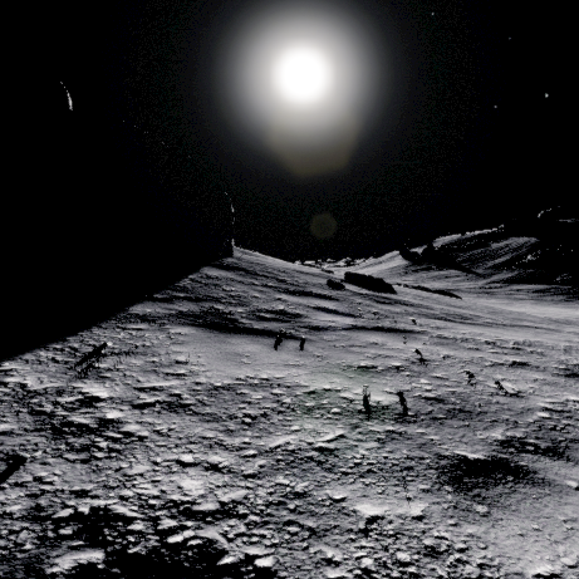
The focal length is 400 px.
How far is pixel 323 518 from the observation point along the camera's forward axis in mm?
1331

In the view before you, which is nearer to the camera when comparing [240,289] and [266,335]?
[266,335]

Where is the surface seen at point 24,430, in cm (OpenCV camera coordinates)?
(-111, 59, 186)

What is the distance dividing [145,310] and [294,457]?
322cm

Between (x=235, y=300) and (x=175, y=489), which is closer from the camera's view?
(x=175, y=489)

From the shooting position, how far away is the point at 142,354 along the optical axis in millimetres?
3076

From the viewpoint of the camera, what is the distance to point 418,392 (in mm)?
2582

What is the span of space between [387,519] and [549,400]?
1875 millimetres

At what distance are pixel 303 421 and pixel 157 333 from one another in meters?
2.13

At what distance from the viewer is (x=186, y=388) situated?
244 centimetres

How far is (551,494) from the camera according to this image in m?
1.50

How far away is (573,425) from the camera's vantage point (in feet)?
7.13

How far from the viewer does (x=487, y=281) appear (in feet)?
122

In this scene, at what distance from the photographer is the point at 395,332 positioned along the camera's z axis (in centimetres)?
462

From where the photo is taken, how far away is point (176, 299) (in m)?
5.10

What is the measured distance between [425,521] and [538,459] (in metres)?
0.82

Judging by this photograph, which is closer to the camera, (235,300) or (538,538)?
(538,538)

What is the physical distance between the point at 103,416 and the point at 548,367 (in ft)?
11.6

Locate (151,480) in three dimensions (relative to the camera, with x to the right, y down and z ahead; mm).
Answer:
(-479, 672, 1514)

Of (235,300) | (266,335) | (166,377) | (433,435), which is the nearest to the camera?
(433,435)

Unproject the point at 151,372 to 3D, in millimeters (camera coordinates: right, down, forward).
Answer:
(-867, 525, 2695)

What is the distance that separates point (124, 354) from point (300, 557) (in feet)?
7.39

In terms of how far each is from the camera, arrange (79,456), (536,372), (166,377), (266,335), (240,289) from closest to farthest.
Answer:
(79,456), (166,377), (536,372), (266,335), (240,289)
